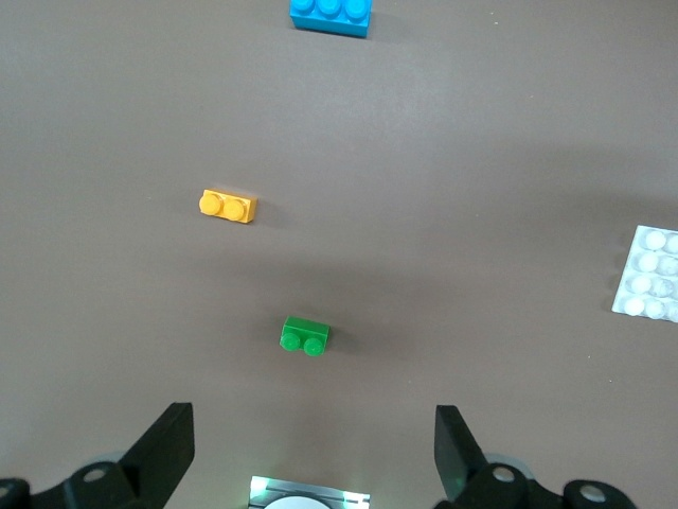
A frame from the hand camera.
<question>Can I get the width of the green brick @ (305, 335)? Answer in a sentence.</question>
<answer>The breadth of the green brick @ (305, 335) is about 4.2 cm.</answer>
<question>How long is the green brick @ (305, 335) in actual size? Answer in a sentence.</question>
<answer>Judging from the image, the green brick @ (305, 335) is about 6.3 cm long.</answer>
<question>At what distance from the camera does the yellow block appear? Answer in a sentence.</question>
<answer>The range from the camera to the yellow block is 52.6 cm.</answer>
